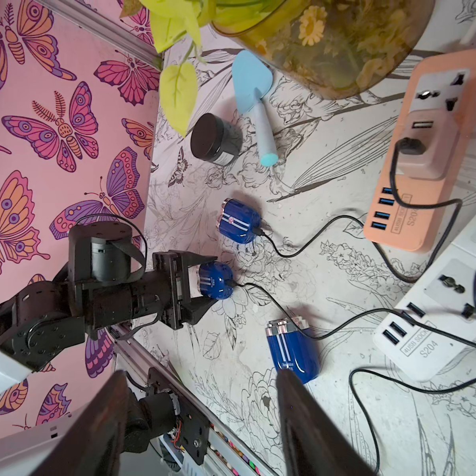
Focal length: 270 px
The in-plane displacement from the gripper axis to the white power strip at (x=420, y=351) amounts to 18.1 cm right and 9.3 cm down.
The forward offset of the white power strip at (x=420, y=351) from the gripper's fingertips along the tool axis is 9.6 cm.
